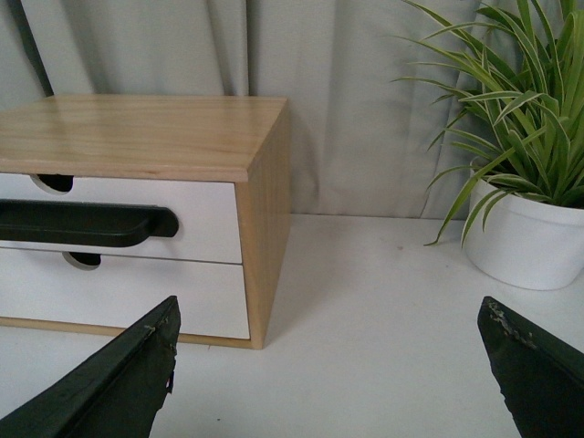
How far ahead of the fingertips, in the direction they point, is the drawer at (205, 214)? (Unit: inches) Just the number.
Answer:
7.5
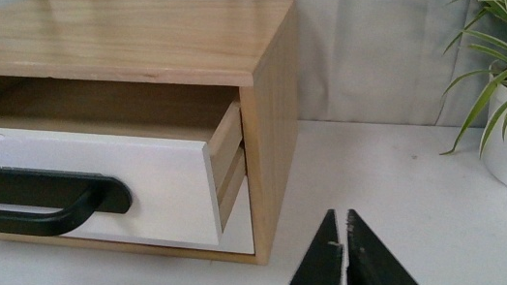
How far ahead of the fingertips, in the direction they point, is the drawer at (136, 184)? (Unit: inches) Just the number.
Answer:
4.5
